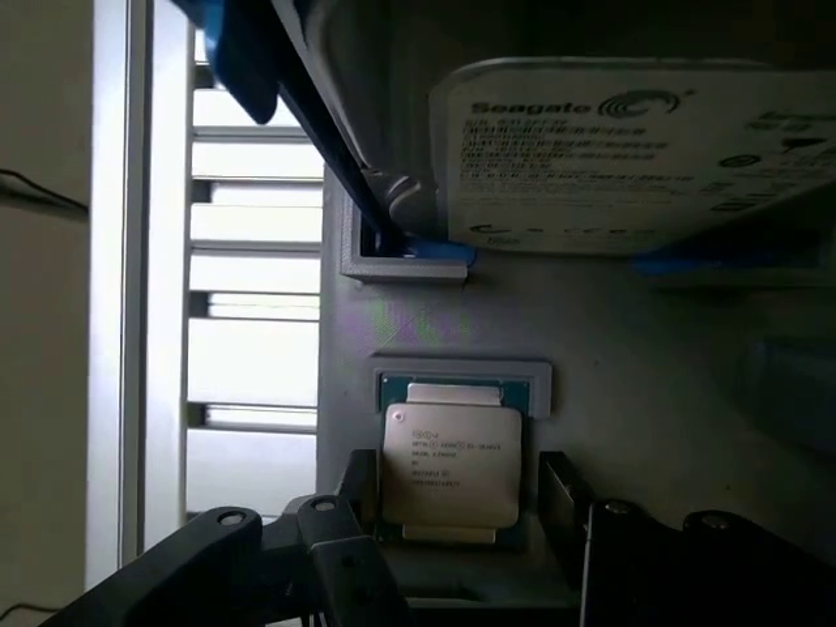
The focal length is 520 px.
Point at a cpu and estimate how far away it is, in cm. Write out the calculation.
Pixel: (452, 457)
Endpoints: (448, 530), (454, 404)
Apparent size = sqrt((454 - 448)^2 + (530 - 404)^2) = 126 px
True size ≈ 3.8 cm
Distance = focal length * true size / apparent size = 520 * 3.8 / 126 = 15.7 cm
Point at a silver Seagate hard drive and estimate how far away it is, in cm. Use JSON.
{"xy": [627, 157], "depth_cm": 7.0}
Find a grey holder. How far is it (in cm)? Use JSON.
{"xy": [537, 371], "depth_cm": 15.5}
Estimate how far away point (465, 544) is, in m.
0.156
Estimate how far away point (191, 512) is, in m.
0.180
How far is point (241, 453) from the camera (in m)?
0.179
